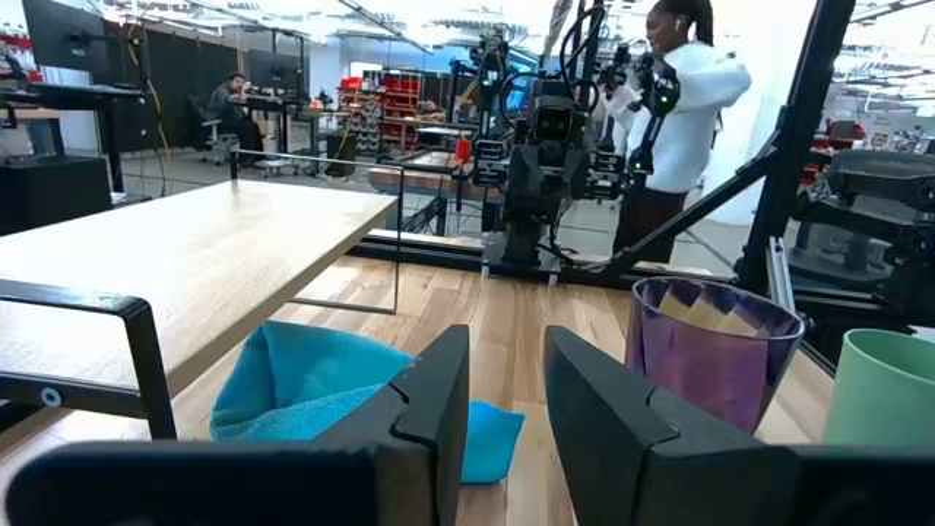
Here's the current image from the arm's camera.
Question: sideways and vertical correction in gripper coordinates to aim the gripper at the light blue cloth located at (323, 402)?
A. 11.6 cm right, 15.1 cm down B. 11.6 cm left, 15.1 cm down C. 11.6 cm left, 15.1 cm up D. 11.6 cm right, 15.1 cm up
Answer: B.

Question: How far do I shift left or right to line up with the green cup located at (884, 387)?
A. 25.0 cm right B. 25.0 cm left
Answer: A.

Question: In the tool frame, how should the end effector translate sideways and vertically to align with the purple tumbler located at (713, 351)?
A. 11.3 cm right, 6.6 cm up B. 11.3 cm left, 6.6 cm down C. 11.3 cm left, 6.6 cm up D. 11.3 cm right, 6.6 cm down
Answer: D.

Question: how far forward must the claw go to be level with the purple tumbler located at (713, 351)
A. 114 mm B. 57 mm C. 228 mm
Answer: A.

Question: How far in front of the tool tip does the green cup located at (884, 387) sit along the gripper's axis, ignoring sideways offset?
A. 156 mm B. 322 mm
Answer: A.

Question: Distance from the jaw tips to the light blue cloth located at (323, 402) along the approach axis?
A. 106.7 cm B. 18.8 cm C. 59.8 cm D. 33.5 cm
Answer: B.

